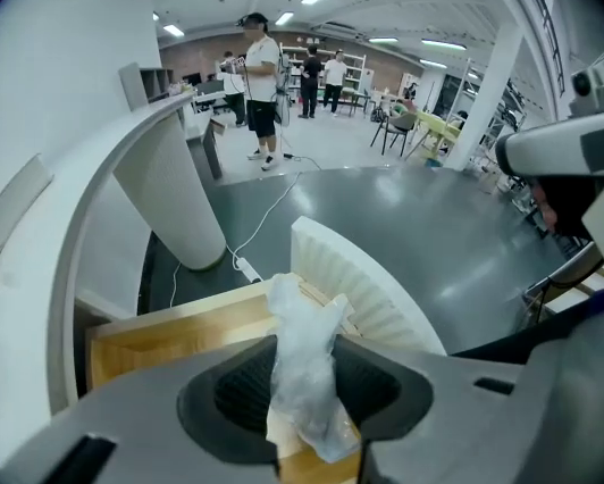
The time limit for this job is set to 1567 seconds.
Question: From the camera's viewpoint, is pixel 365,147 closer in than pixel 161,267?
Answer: nope

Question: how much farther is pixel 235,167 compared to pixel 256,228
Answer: roughly 38.9 in

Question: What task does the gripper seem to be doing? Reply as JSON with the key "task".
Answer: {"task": "holding a crumpled piece of clear plastic over an open drawer"}

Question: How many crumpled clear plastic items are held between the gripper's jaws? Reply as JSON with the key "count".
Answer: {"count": 1}

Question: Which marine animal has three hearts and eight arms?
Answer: An octopus

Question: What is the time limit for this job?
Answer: 1567 seconds

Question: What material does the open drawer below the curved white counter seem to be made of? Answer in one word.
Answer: Wood

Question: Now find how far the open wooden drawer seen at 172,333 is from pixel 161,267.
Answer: roughly 36.2 in

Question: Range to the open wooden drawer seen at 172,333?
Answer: roughly 6.2 in

